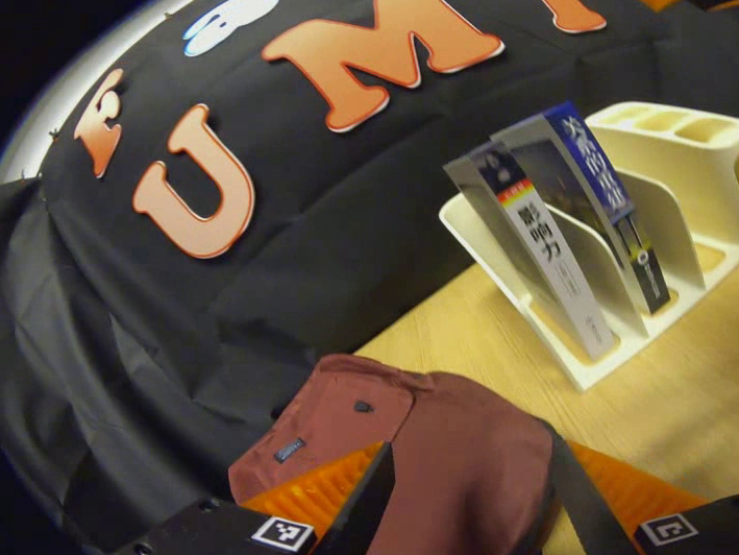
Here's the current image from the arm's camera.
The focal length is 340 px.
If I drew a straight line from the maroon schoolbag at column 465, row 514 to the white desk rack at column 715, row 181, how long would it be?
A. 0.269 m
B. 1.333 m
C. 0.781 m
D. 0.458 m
D
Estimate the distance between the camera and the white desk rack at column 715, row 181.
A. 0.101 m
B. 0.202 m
B
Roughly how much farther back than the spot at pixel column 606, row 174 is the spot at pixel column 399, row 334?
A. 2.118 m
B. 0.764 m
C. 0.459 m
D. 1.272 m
C
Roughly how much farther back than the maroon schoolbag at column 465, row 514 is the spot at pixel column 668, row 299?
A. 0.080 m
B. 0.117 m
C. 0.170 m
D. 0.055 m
D
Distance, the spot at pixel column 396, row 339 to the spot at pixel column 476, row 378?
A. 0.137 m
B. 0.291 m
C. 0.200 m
B
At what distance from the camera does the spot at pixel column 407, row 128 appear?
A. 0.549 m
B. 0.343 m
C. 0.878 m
A
